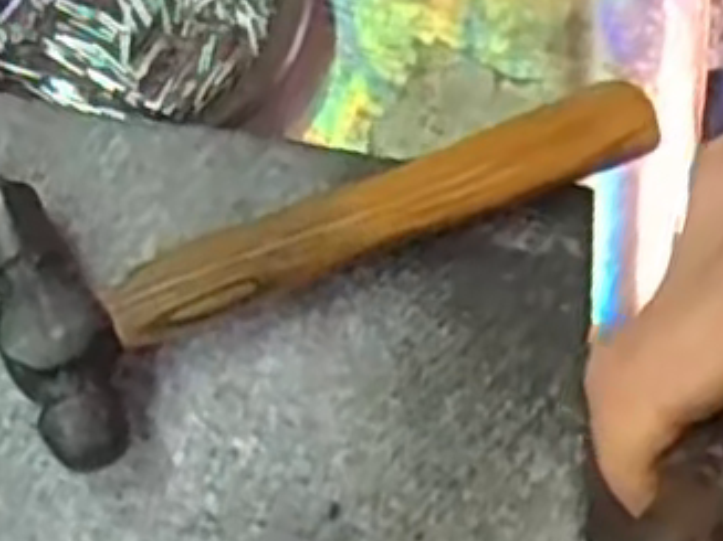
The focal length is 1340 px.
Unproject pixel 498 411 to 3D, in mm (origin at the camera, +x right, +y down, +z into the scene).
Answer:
(29, 31, 293)

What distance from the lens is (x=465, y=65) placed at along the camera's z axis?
15.47 inches

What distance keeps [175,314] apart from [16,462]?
0.047 m

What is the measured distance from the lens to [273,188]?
30.9 cm

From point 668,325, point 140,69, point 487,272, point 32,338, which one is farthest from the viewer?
point 140,69

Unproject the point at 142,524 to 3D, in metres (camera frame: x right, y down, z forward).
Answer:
(-0.046, 0.053, 0.277)

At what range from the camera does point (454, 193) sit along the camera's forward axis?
29.8cm

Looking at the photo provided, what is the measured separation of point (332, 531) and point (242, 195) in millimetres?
80

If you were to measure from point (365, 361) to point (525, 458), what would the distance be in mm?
40

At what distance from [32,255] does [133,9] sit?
0.417ft

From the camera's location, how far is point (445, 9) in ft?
1.309

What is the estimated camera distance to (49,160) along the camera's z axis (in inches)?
12.11

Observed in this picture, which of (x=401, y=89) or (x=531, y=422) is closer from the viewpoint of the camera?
(x=531, y=422)

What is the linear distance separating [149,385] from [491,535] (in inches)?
3.13

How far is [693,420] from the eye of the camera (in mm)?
246

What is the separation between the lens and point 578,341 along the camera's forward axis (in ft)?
0.990

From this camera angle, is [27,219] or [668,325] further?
[27,219]

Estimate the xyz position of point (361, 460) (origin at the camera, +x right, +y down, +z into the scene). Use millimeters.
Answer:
(0, 40, 286)

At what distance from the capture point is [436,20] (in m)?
0.397

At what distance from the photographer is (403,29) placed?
0.396 m

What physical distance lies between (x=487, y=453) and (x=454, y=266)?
4.3cm

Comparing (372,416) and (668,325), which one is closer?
(668,325)

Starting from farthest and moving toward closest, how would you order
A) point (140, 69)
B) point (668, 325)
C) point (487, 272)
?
point (140, 69), point (487, 272), point (668, 325)
